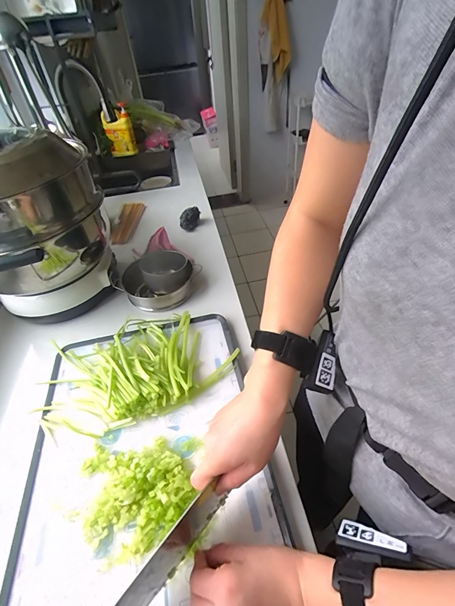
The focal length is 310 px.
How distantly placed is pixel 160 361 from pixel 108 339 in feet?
0.487

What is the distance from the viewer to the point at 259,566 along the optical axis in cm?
30.0

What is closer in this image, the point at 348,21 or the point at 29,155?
the point at 348,21

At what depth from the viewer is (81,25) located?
0.833m

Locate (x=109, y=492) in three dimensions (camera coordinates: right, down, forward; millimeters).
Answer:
(-156, 250, 397)

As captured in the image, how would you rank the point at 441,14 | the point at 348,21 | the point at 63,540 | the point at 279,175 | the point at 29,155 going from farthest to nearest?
the point at 279,175
the point at 29,155
the point at 63,540
the point at 348,21
the point at 441,14

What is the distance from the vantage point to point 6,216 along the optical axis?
18.88 inches

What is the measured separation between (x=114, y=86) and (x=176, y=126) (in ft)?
1.872

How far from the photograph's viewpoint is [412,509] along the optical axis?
29.5cm

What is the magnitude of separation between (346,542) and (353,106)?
15.83 inches

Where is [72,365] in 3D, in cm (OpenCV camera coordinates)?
(-29.1, 11.7, 56.5)

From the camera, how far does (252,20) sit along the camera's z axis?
6.707 feet

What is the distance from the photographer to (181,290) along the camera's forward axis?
26.58 inches

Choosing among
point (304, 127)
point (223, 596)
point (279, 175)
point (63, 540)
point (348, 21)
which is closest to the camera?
point (348, 21)

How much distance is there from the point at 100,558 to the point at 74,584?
34 mm

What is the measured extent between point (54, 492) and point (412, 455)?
0.444 m

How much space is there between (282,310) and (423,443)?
173 mm

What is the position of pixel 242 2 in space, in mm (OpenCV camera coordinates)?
(96, -1979, 2025)

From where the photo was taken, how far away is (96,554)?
36.4 cm

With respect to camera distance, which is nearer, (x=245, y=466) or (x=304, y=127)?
(x=245, y=466)

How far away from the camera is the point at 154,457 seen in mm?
433

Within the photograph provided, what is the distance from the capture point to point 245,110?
2463mm

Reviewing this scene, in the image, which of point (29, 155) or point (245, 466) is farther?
point (29, 155)
